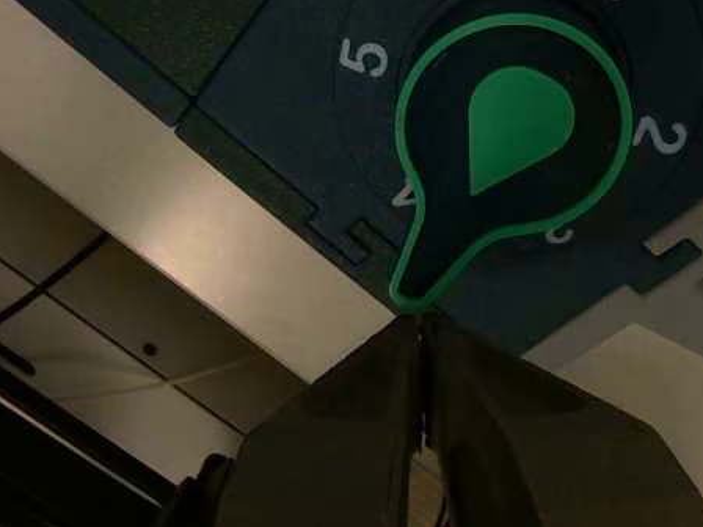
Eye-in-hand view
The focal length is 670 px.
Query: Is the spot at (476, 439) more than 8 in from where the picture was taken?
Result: no
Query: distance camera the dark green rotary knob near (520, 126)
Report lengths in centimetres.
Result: approx. 11.5 cm
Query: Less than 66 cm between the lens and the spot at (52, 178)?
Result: yes
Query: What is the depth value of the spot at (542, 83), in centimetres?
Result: approx. 11.0 cm
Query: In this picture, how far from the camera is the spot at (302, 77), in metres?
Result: approx. 0.141 m
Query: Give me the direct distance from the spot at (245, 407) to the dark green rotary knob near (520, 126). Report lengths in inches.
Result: approx. 15.3 in
